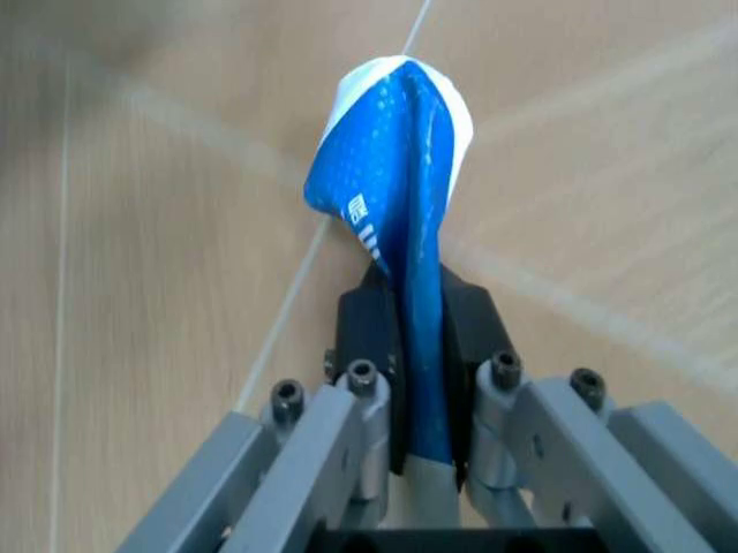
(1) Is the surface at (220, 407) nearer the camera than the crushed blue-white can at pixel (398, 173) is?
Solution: No.
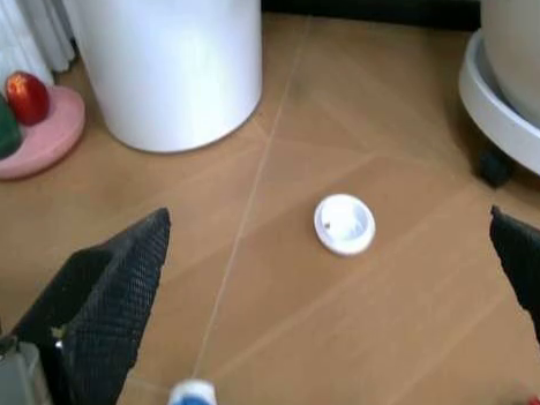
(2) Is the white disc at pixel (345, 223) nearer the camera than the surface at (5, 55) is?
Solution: Yes.
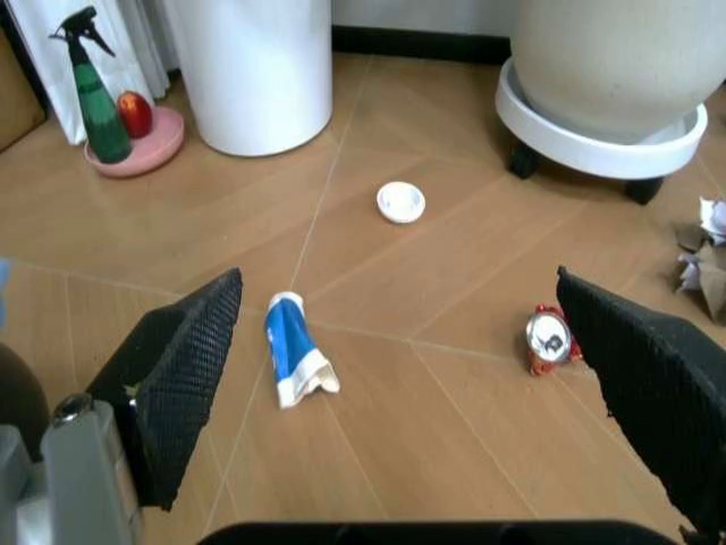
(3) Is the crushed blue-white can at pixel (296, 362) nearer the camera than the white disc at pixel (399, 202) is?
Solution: Yes.
